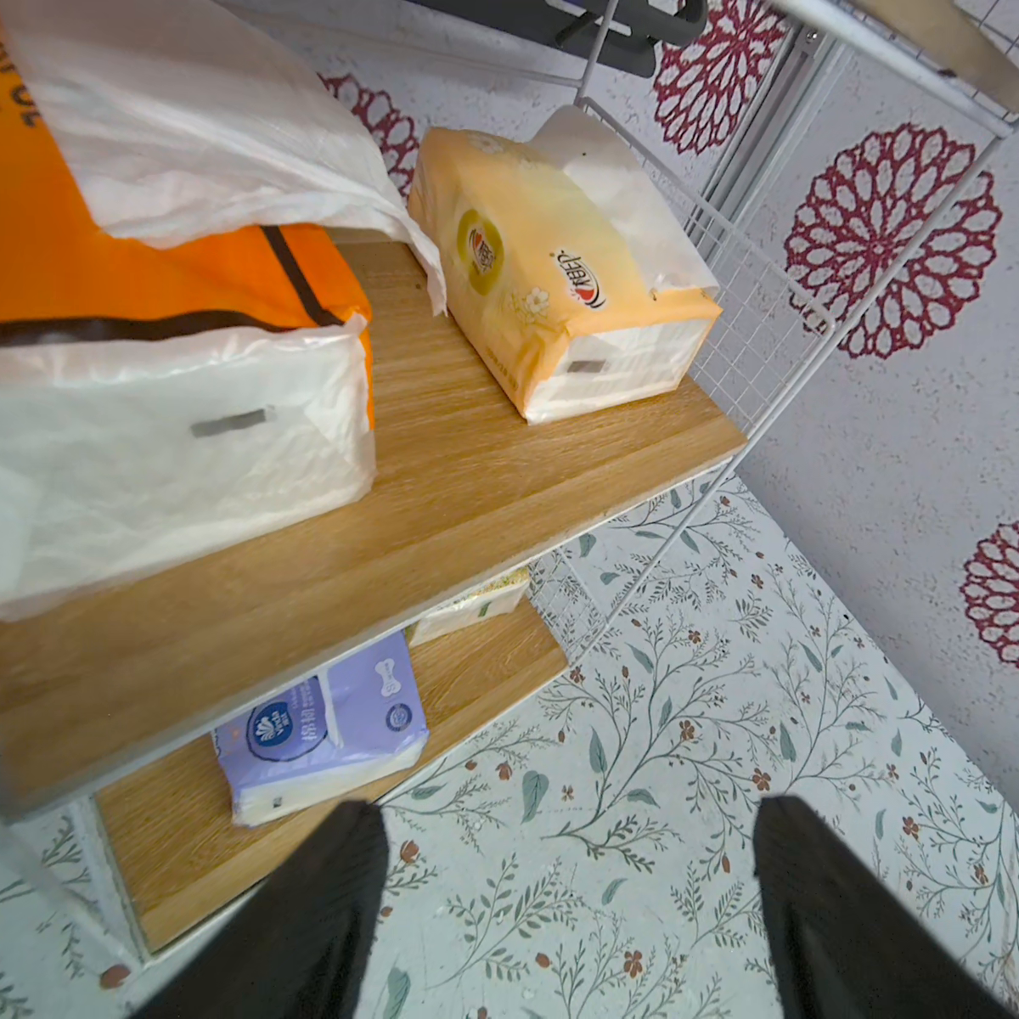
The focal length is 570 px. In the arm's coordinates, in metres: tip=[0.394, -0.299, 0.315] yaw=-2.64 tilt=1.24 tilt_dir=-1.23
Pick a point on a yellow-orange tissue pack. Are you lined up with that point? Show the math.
Yellow-orange tissue pack: pixel (587, 341)
Where the gripper would land, going straight down: (351, 982)
Offset right in the image ≈ 0.008 m
Offset up in the image ≈ 0.161 m
Image right, in the arm's axes = (cos(yaw), sin(yaw)) = (cos(-2.64), sin(-2.64)) = (-0.877, -0.481)
Image up, in the arm's axes = (-sin(yaw), cos(yaw)) = (0.481, -0.877)
Move = offset right · image right + offset up · image up = 0.008 · (-0.877, -0.481) + 0.161 · (0.481, -0.877) = (0.070, -0.145) m
Target = tip + move = (0.394, -0.299) + (0.070, -0.145) = (0.464, -0.444) m
Length of the move = √(0.070² + (-0.145)²) = 0.161 m
Lined up (within 0.02 m)? 0.161 ≥ 0.02, so no
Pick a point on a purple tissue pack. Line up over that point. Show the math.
Purple tissue pack: pixel (338, 730)
Where the gripper would land, going straight down: (351, 982)
Offset right in the image ≈ -0.041 m
Offset up in the image ≈ 0.096 m
Image right, in the arm's axes = (cos(yaw), sin(yaw)) = (cos(-2.64), sin(-2.64)) = (-0.877, -0.481)
Image up, in the arm's axes = (-sin(yaw), cos(yaw)) = (0.481, -0.877)
Move = offset right · image right + offset up · image up = -0.041 · (-0.877, -0.481) + 0.096 · (0.481, -0.877) = (0.082, -0.064) m
Target = tip + move = (0.394, -0.299) + (0.082, -0.064) = (0.476, -0.363) m
Length of the move = √(0.082² + (-0.064)²) = 0.104 m
Lined up already (within 0.02 m)? 0.104 ≥ 0.02, so no
